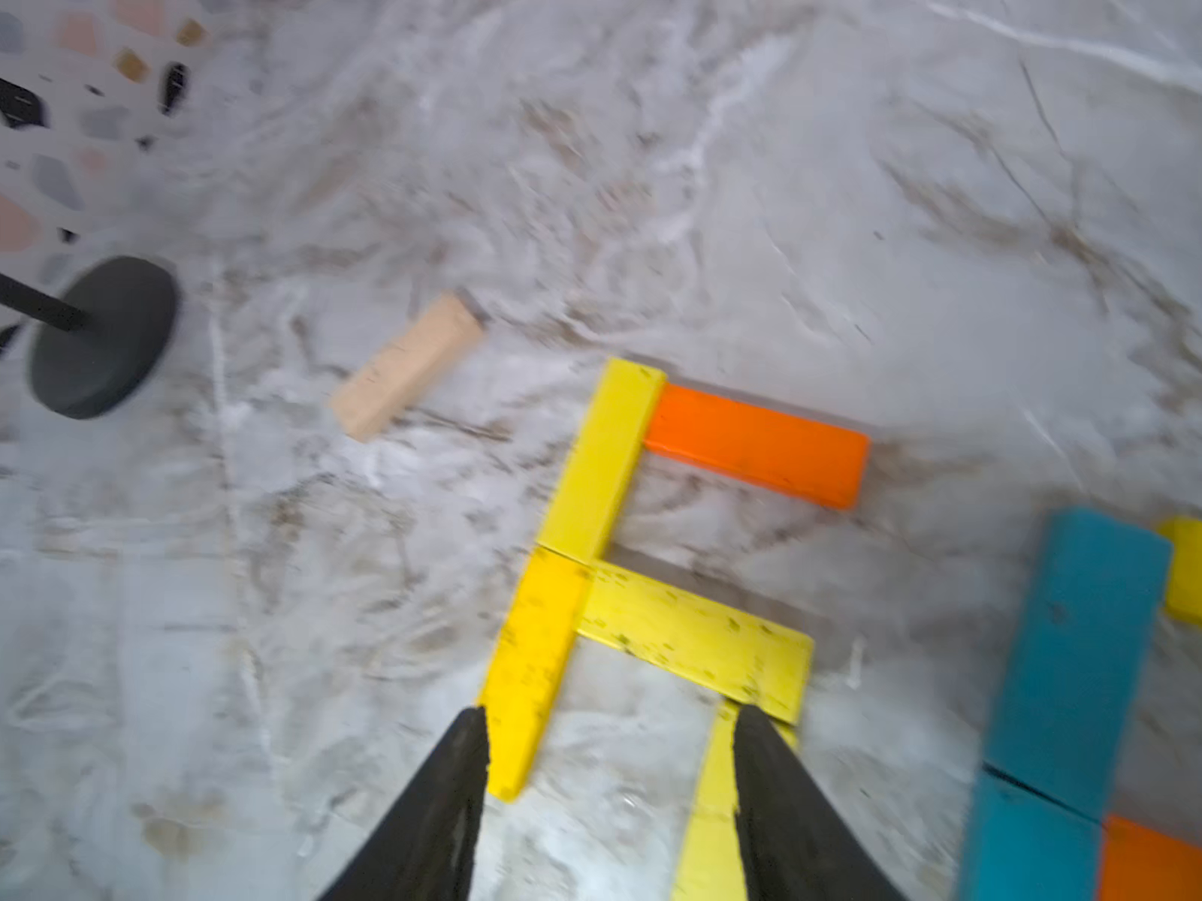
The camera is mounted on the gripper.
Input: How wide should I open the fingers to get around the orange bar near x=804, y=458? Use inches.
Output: A grasp on the orange bar near x=804, y=458 requires a jaw opening of about 1.2in.
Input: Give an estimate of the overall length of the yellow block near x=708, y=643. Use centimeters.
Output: The longest side of the yellow block near x=708, y=643 is approximately 8.8cm.
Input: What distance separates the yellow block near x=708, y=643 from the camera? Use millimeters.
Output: The yellow block near x=708, y=643 sits 196mm from the camera.
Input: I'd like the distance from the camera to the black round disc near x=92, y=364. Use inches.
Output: The black round disc near x=92, y=364 appears at a camera distance of 13.3in.
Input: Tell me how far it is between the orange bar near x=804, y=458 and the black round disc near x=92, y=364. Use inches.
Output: The distance of the orange bar near x=804, y=458 from the black round disc near x=92, y=364 is about 17.6in.
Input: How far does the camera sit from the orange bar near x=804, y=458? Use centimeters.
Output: Seen from the camera, the orange bar near x=804, y=458 lies at a depth of 20.8cm.
